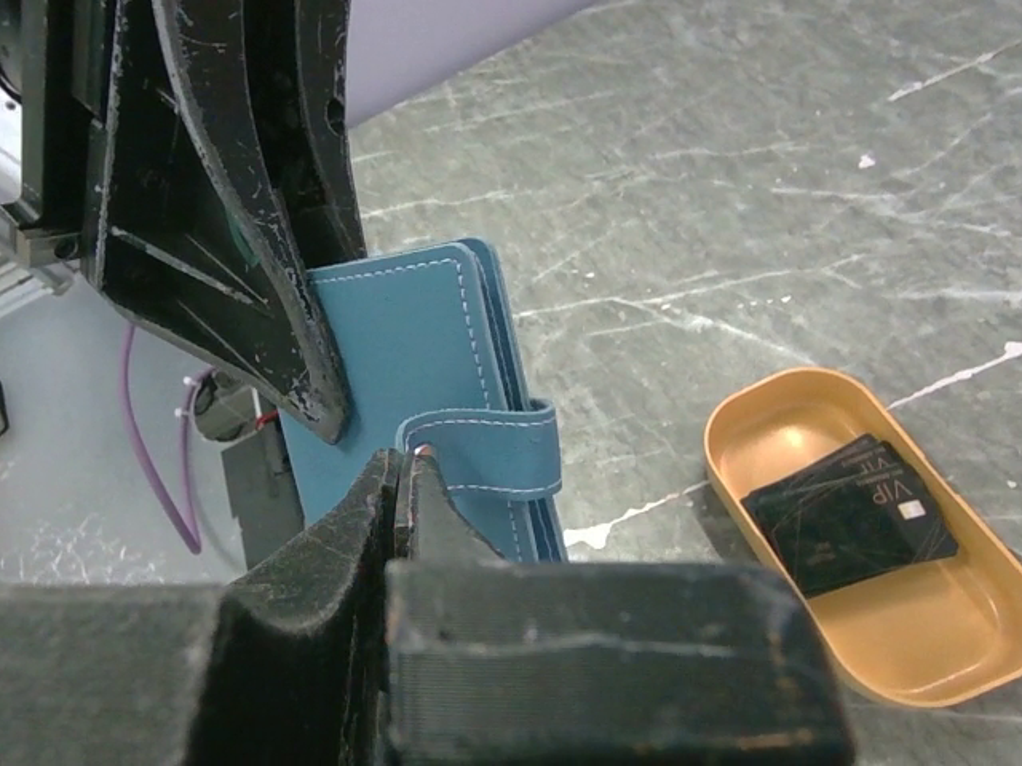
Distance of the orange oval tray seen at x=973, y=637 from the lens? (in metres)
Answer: 0.366 m.
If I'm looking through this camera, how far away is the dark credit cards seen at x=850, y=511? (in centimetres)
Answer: 39.2 cm.
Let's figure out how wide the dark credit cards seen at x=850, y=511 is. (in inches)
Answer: 3.6 in.
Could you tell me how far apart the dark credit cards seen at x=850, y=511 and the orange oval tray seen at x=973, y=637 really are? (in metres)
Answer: 0.085 m.
